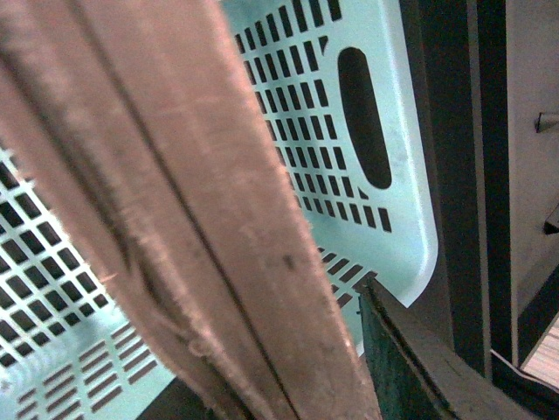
How far does the camera sit from the basket wall @ [349, 131]? 26.2 centimeters.
I'd like the distance from the camera to pixel [65, 261]. 29.9 centimeters.
Tell me how far into the scene pixel [298, 363] sits, measured from the camera. 6.9 centimeters.
Is pixel [14, 256] nearer to the camera than pixel [327, 363], or the other way round? Pixel [327, 363].
